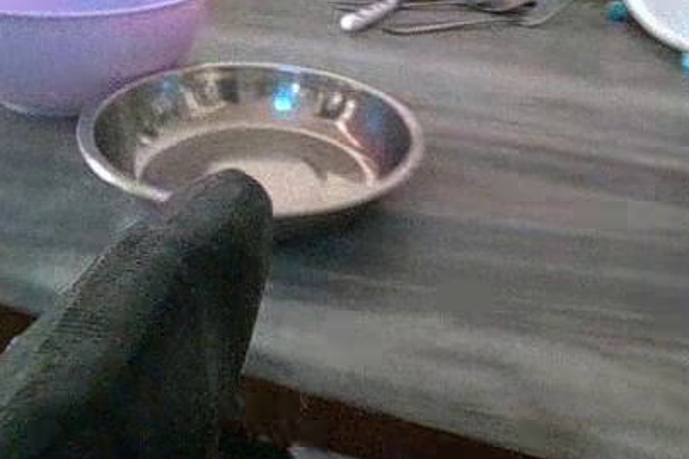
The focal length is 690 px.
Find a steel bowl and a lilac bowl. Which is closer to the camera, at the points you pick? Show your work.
Steel bowl: pixel (328, 144), depth: about 32.8 cm
Lilac bowl: pixel (40, 24), depth: about 27.6 cm
Compare the depths: 27.6 < 32.8
Closer: lilac bowl
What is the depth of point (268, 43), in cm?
46.3
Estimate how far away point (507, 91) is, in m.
0.448
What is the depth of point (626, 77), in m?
0.509
